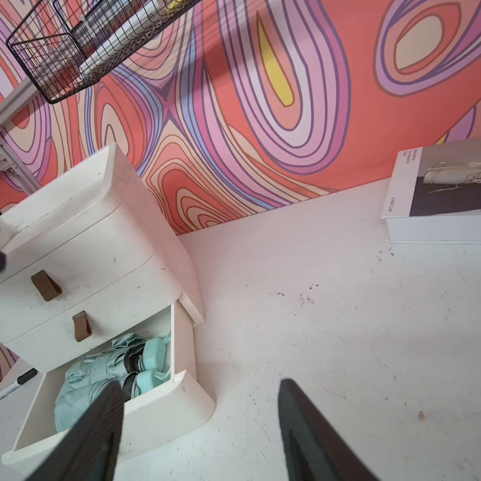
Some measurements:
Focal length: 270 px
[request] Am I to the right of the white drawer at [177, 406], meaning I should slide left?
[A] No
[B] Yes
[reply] [B] Yes
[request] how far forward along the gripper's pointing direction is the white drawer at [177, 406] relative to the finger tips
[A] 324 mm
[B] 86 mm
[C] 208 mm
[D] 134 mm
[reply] [D] 134 mm
